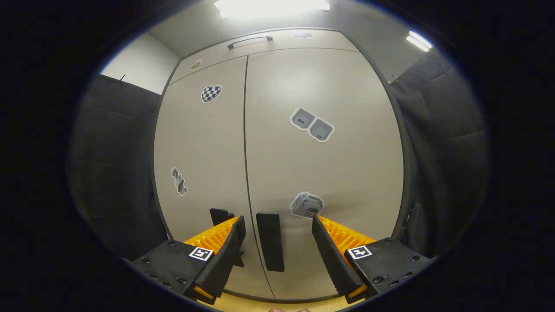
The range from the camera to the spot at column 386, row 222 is 6.1 inches.
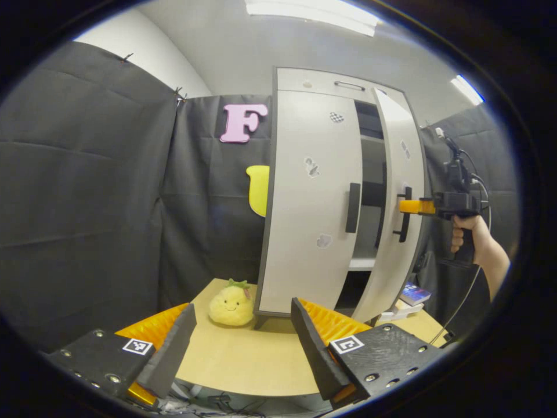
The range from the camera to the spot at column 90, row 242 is 16.2 inches.
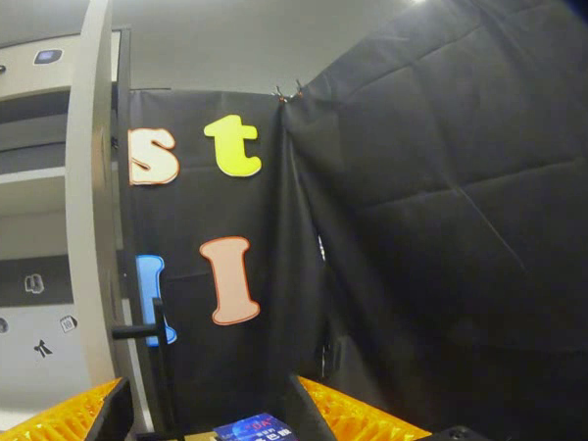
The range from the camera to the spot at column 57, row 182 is 12.2 inches.
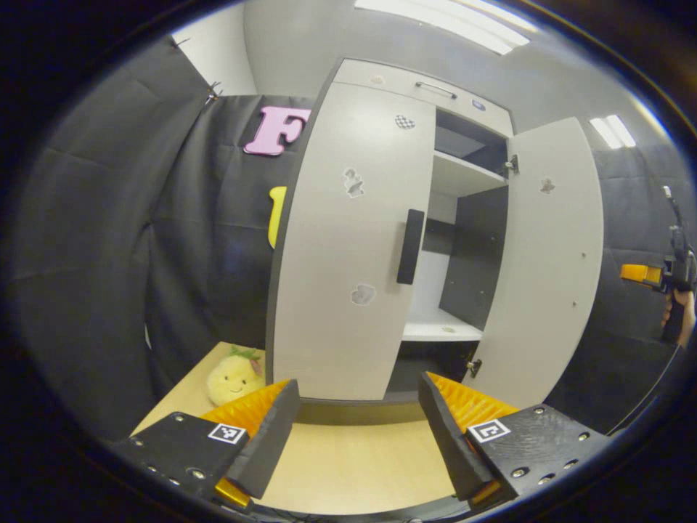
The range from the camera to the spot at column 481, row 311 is 20.2 inches.
